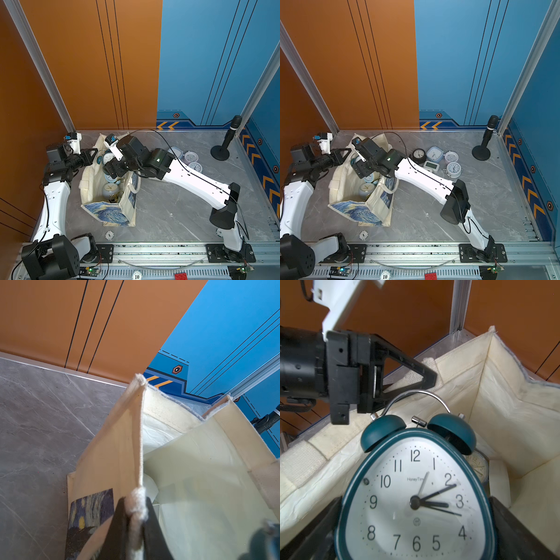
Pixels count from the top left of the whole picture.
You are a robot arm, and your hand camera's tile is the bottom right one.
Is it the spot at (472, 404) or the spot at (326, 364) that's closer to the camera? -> the spot at (326, 364)
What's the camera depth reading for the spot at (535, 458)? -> 22.7 centimeters
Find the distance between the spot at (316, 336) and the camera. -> 12.3 centimeters
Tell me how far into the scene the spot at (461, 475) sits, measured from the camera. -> 8.7 centimeters
